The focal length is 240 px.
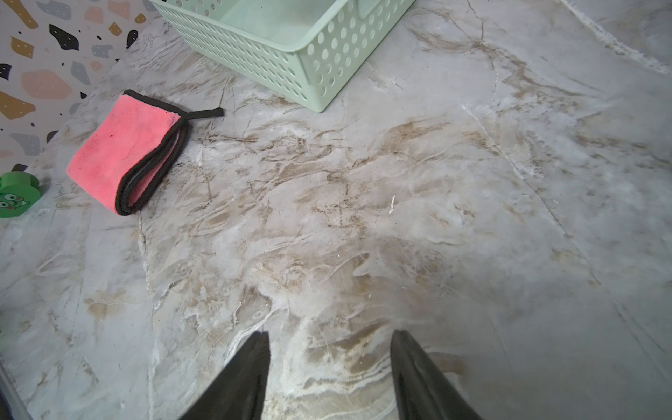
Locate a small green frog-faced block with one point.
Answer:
(16, 195)

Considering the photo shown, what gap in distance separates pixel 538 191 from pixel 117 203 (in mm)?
421

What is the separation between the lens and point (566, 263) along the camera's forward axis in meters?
0.161

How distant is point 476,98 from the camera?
0.227 meters

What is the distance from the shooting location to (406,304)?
0.178m

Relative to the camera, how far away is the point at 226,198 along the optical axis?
0.263 meters

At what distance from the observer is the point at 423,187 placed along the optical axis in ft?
0.682

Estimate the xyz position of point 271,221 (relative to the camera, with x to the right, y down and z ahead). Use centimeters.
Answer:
(-6.0, 1.2, 23.6)

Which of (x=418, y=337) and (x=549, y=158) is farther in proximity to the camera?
(x=549, y=158)

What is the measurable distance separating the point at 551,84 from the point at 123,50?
2.553 ft

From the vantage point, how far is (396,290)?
183mm

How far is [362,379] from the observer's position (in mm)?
167

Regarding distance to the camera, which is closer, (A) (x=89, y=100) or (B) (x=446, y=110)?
(B) (x=446, y=110)

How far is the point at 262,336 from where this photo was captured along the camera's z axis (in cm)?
8.9

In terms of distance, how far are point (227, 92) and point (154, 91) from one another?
16.1cm

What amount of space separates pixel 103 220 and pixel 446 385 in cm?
40.9

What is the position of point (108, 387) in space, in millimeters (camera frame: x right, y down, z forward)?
(-205, 153, 216)

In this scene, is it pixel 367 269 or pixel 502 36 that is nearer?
pixel 367 269
